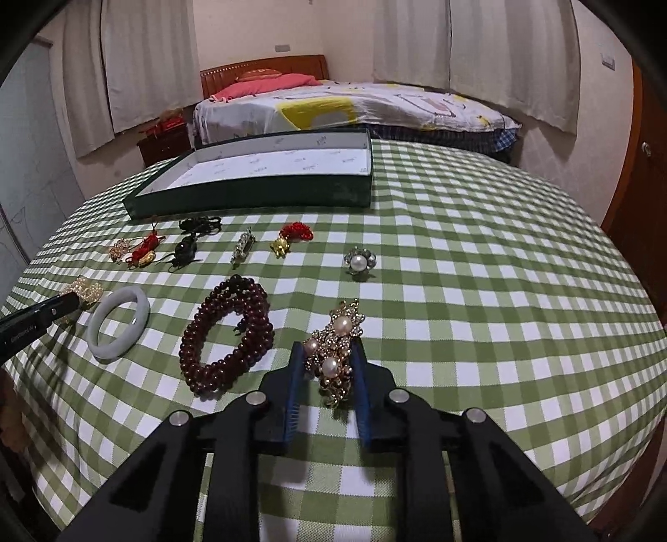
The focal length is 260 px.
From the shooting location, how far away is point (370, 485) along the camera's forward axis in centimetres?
8.3

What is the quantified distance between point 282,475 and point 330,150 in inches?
16.38

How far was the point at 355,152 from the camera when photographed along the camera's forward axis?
0.360m

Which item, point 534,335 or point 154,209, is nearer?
point 534,335

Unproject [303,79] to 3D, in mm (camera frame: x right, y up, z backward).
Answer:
(-195, 1812, -1696)

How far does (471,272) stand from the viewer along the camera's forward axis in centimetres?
17.2

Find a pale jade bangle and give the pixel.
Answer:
[119,327]

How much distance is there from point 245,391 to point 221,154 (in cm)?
44.4

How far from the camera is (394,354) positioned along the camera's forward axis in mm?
133

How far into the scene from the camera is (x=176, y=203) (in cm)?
25.9

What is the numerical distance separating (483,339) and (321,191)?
18.6cm

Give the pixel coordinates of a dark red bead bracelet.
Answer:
(227, 334)

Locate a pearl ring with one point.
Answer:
(359,262)

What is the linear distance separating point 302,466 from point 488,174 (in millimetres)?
443

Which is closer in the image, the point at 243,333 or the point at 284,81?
the point at 243,333

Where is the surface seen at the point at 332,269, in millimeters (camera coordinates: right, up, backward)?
(5, 12, -182)

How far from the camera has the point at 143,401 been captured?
0.114 m

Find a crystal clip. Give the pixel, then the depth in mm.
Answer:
(243, 248), 198 mm

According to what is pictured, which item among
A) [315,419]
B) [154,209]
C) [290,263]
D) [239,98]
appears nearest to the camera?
[315,419]

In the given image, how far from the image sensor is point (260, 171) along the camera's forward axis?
0.328 m

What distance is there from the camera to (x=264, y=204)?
0.251 m
